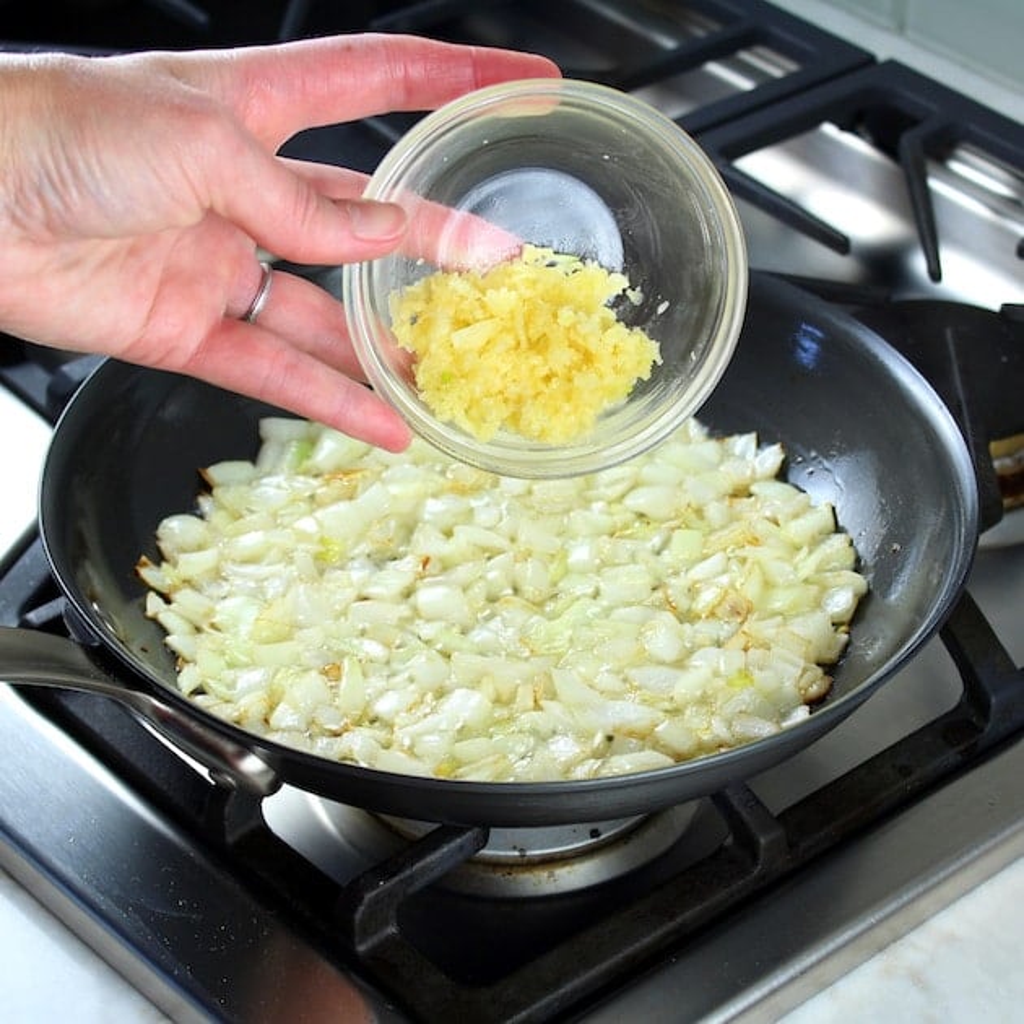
(1) Let me know the depth of the minced garlic. Answer in cm. A rough figure will do.
Solution: about 54 centimetres
(2) Find the depth of the silver ring. Answer in cm. A rough figure will do.
Solution: about 59 centimetres
(3) Estimate the camera's range to the glass bowl. Answer in cm. A rough figure will do.
Solution: about 56 centimetres
(4) Give me the depth of the spot at (x=480, y=171). Answer in cm. A rough figure will do.
Solution: about 55 centimetres
(5) Does the spot at (x=47, y=186) or the spot at (x=392, y=634) sit farther from the camera?
Solution: the spot at (x=392, y=634)
(6) Give me the depth of the spot at (x=226, y=621). Answer in cm. A rough figure will do.
Solution: about 58 centimetres
